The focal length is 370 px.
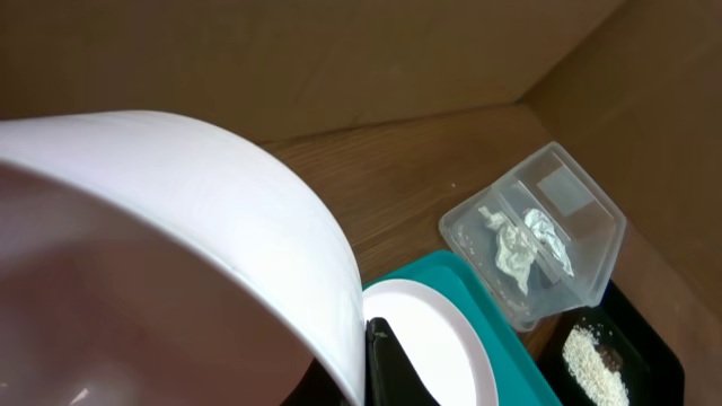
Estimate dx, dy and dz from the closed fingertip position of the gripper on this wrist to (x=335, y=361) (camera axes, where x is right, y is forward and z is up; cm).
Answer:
(-0.4, -3.3, 0.7)

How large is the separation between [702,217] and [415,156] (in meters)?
0.786

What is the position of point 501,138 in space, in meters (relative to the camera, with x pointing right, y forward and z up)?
(0.310, 0.815, 0.147)

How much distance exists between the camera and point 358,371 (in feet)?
0.221

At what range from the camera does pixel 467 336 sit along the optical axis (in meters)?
0.409

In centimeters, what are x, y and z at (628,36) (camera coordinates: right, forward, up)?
(63.1, 85.8, 39.7)

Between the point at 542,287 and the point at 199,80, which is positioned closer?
the point at 199,80

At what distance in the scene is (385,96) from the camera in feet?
1.689

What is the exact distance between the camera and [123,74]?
25.1 cm

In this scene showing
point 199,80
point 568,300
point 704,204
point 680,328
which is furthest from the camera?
point 704,204

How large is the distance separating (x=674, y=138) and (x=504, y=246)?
0.657 m

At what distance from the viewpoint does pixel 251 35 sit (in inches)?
11.20

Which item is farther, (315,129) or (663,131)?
(663,131)

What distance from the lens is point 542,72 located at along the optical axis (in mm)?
910

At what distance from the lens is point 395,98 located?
0.543 meters

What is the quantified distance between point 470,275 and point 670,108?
2.515ft

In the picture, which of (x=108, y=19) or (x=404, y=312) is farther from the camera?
(x=404, y=312)

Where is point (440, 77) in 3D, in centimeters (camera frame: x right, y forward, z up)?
(12.1, 56.7, 19.7)

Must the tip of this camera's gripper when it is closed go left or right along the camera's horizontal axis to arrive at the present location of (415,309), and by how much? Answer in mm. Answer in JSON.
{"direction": "right", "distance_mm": 60}

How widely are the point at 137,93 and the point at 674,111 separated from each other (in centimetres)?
107.9

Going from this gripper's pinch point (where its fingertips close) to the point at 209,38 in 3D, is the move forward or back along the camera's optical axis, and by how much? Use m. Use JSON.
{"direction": "forward", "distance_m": 0.170}

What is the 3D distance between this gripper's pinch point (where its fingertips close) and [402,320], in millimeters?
308

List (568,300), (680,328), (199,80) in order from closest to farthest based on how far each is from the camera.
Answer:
1. (199,80)
2. (568,300)
3. (680,328)

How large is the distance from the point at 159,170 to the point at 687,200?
45.64 inches

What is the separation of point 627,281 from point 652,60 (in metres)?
0.522

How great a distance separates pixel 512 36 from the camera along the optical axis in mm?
595

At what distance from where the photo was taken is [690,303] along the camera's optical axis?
0.840m
